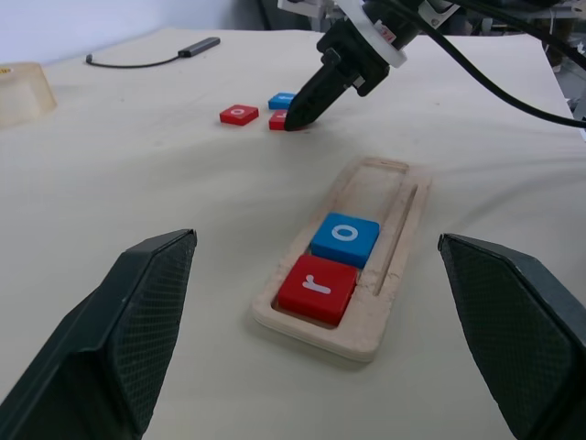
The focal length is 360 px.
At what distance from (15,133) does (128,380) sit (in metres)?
0.410

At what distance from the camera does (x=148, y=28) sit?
2.702 ft

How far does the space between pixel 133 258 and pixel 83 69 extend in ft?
2.075

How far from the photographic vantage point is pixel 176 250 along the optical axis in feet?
0.281

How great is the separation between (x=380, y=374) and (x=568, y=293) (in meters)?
0.087

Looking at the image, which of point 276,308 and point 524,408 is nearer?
point 524,408

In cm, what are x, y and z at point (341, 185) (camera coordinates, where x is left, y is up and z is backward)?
(-3.2, 2.4, -23.8)

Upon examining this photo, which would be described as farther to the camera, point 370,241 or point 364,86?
point 364,86

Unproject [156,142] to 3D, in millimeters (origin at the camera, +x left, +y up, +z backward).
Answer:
(124, 72, -325)

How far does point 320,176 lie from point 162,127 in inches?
7.22

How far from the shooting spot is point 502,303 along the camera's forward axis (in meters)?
0.073

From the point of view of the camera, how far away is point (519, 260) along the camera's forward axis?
2.87 inches

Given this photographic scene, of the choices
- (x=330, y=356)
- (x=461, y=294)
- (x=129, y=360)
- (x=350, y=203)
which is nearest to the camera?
(x=129, y=360)

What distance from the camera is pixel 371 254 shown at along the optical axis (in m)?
0.178

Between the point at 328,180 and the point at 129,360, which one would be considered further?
the point at 328,180

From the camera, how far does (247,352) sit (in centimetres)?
14.9

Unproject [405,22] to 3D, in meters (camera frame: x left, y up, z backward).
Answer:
(-0.078, 0.138, -0.246)

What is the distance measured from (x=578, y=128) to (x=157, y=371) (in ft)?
1.159

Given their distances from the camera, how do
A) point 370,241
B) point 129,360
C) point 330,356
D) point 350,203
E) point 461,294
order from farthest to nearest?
point 350,203 → point 370,241 → point 330,356 → point 461,294 → point 129,360

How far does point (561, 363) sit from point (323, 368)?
96mm

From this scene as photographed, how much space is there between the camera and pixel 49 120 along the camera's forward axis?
0.385 meters

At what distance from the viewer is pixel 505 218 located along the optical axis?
0.685ft

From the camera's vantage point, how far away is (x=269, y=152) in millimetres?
294
